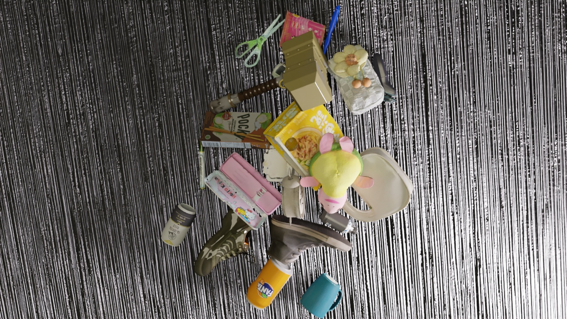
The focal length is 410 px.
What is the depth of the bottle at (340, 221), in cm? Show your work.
Opposite edges: (321, 212), (357, 231)
True size ~ 11.4 cm
Size in the image = sqrt((357 - 321)**2 + (231 - 212)**2) = 41 px
Distance from the camera = focal length * true size / size in the image = 410 * 11.4 / 41 = 114.0 cm
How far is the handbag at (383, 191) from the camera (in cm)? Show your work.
Opposite edges: (383, 149), (359, 220)
True size ~ 21.0 cm
Size in the image = sqrt((383 - 359)**2 + (220 - 149)**2) = 75 px
Distance from the camera = focal length * true size / size in the image = 410 * 21.0 / 75 = 114.8 cm
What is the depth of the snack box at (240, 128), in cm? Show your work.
Opposite edges: (203, 121), (271, 123)
True size ~ 18.7 cm
Size in the image = sqrt((271 - 203)**2 + (123 - 121)**2) = 68 px
Distance from the camera = focal length * true size / size in the image = 410 * 18.7 / 68 = 112.8 cm
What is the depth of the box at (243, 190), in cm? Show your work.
Opposite edges: (220, 166), (270, 214)
True size ~ 19.7 cm
Size in the image = sqrt((270 - 220)**2 + (214 - 166)**2) = 69 px
Distance from the camera = focal length * true size / size in the image = 410 * 19.7 / 69 = 117.1 cm
